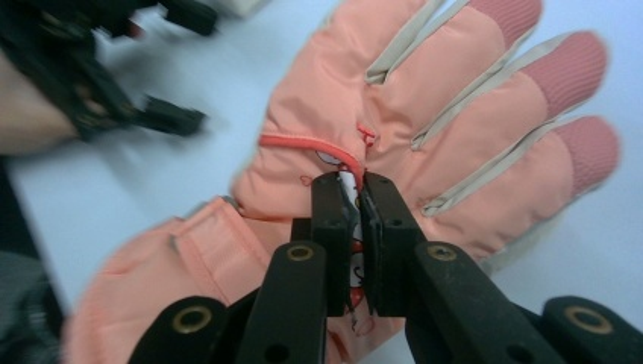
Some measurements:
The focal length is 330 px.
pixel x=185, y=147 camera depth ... 9.2 inches
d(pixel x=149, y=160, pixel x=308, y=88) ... 6.6 inches
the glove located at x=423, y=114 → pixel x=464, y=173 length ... 1.1 inches
